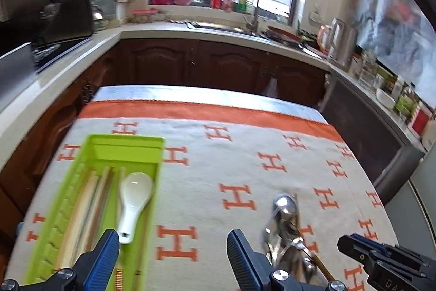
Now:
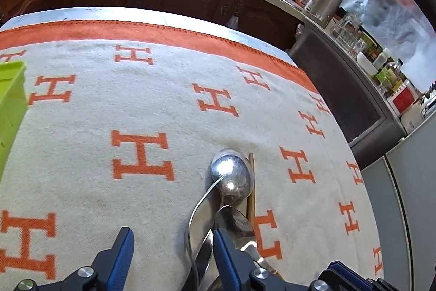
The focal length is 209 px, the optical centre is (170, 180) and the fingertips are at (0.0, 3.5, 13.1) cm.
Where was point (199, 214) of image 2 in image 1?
[270, 226]
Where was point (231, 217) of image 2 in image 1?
[289, 226]
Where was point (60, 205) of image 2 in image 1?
[197, 222]
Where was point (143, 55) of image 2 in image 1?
[224, 133]
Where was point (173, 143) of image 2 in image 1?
[252, 190]
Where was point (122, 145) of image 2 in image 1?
[226, 192]
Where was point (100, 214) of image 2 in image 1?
[221, 227]
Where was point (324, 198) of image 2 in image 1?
[347, 218]
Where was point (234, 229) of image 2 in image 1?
[289, 230]
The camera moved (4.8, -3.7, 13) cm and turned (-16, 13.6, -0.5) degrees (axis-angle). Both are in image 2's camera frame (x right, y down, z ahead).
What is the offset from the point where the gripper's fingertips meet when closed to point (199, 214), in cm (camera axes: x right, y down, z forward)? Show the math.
Same point in image 1: (270, 226)
Lens distortion: too large to triangulate
Depth ≈ 15.2 cm
Right of the camera = (x - centre x) * depth / focal length = (199 - 170) * 15.2 / 209 = 2.1 cm
Down from the camera = (y - centre y) * depth / focal length = (214 - 180) * 15.2 / 209 = 2.5 cm
Offset = (right, down, depth) - fingertips = (2.1, 2.5, 15.2) - (0.0, 3.5, 13.1) = (2.1, -1.0, 2.1) cm
Between the fingers? no
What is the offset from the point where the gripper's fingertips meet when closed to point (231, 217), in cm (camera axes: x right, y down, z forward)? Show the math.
Same point in image 1: (289, 226)
Lens distortion: too large to triangulate
Depth ≈ 13.6 cm
Right of the camera ≈ 4.2 cm
Down from the camera ≈ 2.5 cm
Offset = (right, down, depth) - fingertips = (4.2, 2.5, 13.6) - (0.0, 3.5, 13.1) = (4.2, -1.0, 0.5) cm
Between the fingers? maybe
